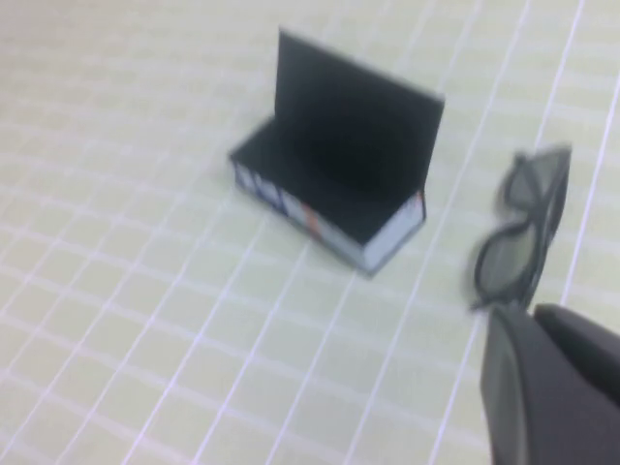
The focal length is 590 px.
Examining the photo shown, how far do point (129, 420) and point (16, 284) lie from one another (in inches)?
7.62

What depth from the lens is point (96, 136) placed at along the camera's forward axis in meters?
0.63

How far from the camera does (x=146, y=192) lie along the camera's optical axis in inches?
22.02

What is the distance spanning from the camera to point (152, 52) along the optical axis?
27.55 inches

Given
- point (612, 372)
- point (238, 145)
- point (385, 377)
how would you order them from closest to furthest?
point (612, 372), point (385, 377), point (238, 145)

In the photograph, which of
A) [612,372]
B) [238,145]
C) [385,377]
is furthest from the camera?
[238,145]

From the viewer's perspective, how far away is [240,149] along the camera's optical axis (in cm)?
51.0

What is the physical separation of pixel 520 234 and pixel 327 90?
18.0cm

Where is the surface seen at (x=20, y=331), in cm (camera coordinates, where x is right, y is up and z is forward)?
(-24.1, -7.3, 49.8)

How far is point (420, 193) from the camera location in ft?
1.43

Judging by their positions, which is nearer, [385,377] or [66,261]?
[385,377]

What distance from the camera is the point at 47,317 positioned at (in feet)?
1.64

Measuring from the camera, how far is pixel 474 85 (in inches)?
20.53

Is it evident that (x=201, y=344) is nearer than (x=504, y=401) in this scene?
No

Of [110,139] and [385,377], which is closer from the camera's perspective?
[385,377]

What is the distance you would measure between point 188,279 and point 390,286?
0.17 m

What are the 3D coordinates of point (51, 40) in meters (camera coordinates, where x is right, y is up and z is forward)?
(-0.340, 0.272, 0.787)

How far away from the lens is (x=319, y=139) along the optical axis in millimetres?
487

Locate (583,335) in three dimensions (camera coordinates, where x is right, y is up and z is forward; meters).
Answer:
(0.047, -0.015, 0.101)

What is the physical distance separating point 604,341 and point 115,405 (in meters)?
0.40

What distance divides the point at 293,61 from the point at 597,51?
0.26 meters

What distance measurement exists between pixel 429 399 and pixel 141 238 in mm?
288

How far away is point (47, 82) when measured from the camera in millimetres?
725
